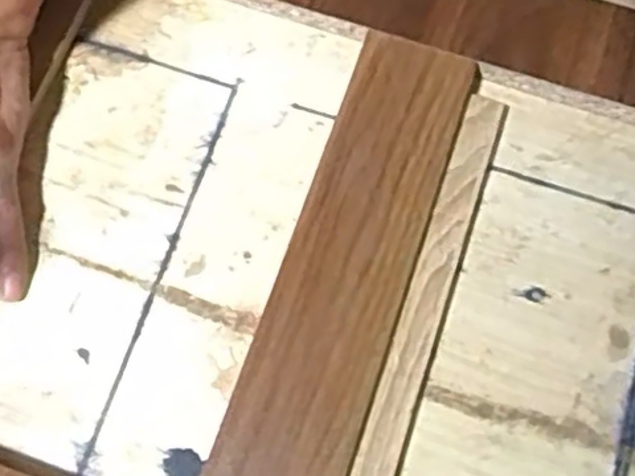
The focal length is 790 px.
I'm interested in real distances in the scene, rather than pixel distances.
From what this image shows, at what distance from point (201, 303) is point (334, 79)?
0.468ft

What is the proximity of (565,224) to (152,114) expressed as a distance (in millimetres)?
223

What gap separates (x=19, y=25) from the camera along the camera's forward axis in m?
0.383

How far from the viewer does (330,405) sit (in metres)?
0.362

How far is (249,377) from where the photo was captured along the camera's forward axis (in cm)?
36.4

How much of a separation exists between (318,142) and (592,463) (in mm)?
206

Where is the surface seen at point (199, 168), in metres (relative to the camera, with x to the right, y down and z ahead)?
(-0.062, -0.036, 0.412)

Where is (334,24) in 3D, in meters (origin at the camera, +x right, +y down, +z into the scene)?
(0.009, -0.117, 0.436)

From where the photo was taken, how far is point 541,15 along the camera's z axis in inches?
17.32

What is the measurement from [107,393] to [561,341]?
0.725 ft

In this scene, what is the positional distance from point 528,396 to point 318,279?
0.374 feet

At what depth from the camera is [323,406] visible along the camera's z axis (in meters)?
0.361

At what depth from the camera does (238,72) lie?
431 mm

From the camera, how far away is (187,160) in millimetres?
412

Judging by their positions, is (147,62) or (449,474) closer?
(449,474)

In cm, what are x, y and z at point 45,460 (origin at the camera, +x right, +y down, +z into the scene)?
(-12.6, 10.3, 35.8)

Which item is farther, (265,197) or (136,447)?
(265,197)

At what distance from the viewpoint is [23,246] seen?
1.261ft

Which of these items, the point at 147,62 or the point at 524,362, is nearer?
the point at 524,362

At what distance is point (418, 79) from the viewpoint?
420mm

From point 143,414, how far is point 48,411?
4.5 centimetres
